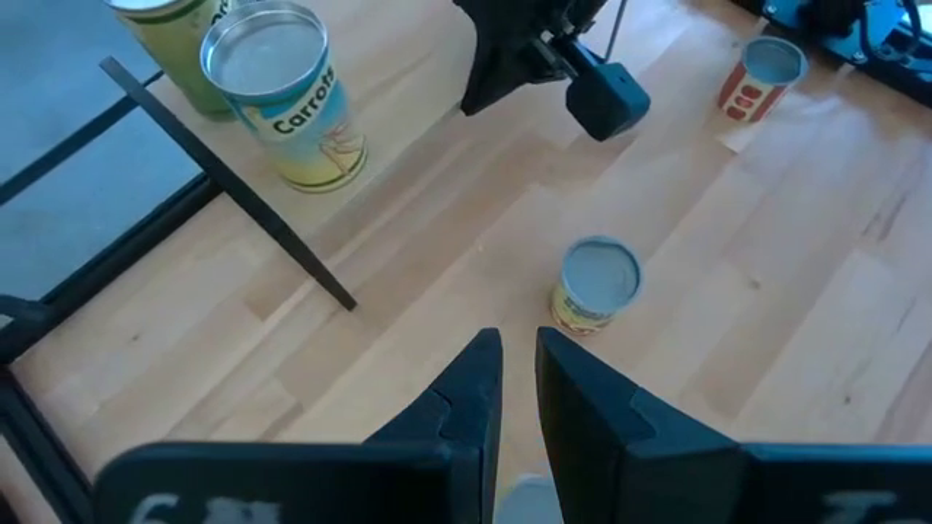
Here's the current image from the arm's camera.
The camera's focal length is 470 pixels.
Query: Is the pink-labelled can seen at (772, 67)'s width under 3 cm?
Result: No.
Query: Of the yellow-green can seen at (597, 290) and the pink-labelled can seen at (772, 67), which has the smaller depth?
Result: The yellow-green can.
